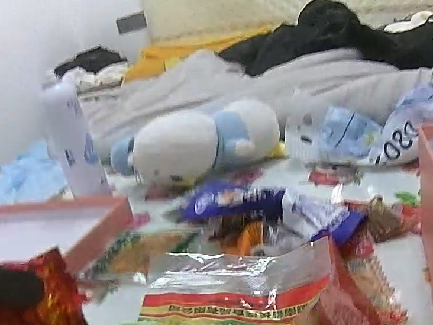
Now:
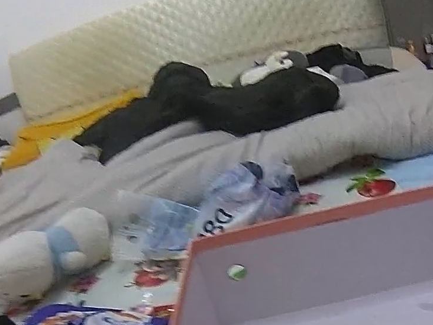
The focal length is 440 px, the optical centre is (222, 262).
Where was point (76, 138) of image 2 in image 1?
[218, 53]
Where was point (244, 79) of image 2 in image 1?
[390, 29]
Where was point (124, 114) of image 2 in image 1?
[276, 35]
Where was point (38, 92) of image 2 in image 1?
[167, 14]
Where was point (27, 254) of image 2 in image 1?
[193, 129]
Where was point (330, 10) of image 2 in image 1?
out of view
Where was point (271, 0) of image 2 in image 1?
out of view
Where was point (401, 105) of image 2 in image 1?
out of view
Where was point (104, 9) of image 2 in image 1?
out of view
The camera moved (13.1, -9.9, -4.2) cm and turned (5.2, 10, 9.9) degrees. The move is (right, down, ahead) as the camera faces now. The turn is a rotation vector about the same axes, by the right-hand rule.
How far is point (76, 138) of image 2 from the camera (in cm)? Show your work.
Match in image 1: (218, 53)
Lens distortion: too large to triangulate
Depth by eye ~ 136.0 cm
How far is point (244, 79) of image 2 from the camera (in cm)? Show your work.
Match in image 1: (390, 29)
Lens distortion: too large to triangulate
Depth by eye ~ 155.9 cm
